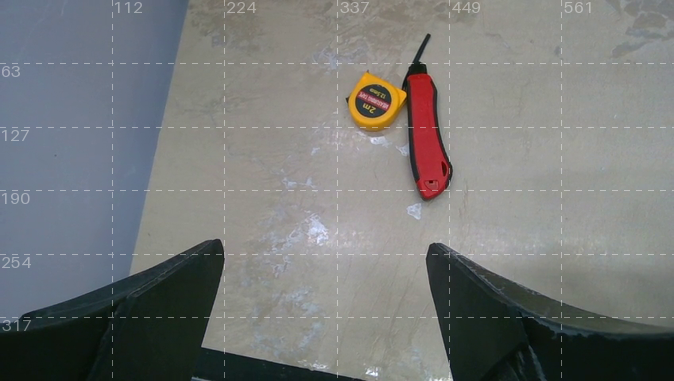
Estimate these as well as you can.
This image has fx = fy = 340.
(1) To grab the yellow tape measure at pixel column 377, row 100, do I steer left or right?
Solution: right
